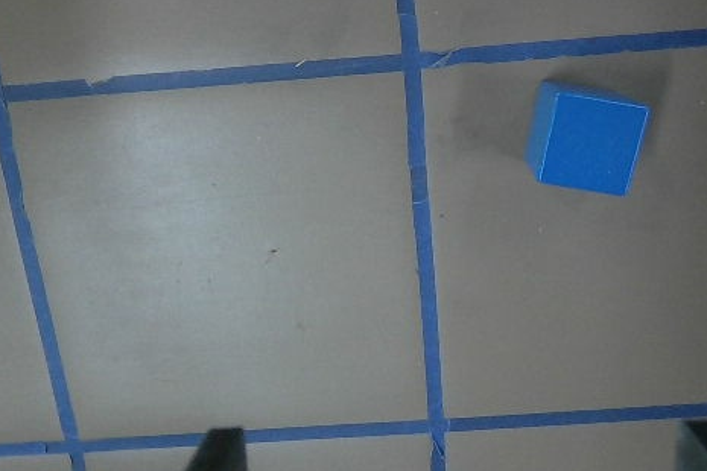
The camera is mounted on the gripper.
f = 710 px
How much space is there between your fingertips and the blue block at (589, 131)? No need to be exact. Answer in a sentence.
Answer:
Measured at the fingertips, my distance to the blue block at (589, 131) is 24 cm.
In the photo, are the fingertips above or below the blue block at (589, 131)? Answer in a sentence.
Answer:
The fingertips appear below the blue block at (589, 131) in the photo.
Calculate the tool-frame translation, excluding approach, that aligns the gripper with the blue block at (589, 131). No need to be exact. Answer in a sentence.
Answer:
The sideways and vertical offset from the gripper's axis to the blue block at (589, 131) is 8 cm to the right and 6 cm up.
